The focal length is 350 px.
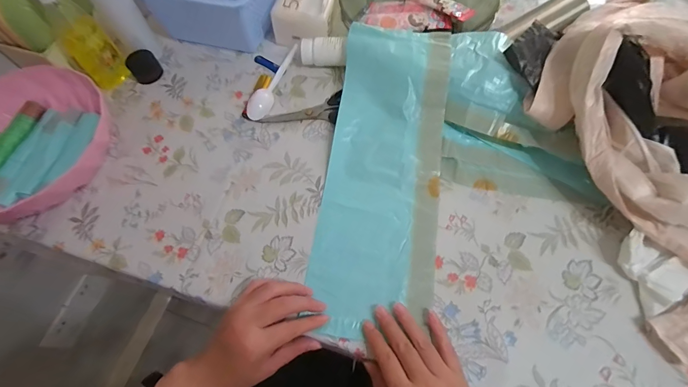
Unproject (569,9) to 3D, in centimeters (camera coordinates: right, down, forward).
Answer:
(33.5, -27.4, 51.9)

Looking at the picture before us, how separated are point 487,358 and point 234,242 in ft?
1.033

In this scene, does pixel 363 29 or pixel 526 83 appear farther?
pixel 363 29

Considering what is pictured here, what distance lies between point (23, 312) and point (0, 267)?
0.435 ft

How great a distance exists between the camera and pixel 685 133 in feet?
1.248

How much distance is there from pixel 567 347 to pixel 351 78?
0.416m

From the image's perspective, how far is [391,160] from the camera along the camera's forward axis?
46.6 cm

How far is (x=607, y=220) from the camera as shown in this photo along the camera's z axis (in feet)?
1.380

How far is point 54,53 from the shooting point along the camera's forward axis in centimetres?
53.0

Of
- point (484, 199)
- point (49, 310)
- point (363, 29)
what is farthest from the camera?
point (49, 310)

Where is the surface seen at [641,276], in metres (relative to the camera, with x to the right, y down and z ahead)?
(0.319, 0.090, 0.375)

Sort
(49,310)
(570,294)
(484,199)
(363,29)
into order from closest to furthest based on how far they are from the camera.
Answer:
1. (570,294)
2. (484,199)
3. (363,29)
4. (49,310)

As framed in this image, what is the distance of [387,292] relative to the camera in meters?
0.399

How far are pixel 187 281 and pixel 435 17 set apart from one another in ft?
1.798

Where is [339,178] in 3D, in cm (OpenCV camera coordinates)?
(-0.6, -1.9, 45.8)

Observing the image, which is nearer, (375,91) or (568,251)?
(568,251)

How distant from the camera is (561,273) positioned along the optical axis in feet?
1.302

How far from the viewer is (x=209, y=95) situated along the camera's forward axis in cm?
55.3

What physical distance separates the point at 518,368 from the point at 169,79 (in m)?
0.632

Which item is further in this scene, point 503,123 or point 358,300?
point 503,123

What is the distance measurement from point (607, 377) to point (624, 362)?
0.080 feet

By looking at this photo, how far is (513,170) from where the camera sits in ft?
1.494

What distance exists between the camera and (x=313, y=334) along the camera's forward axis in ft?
1.227
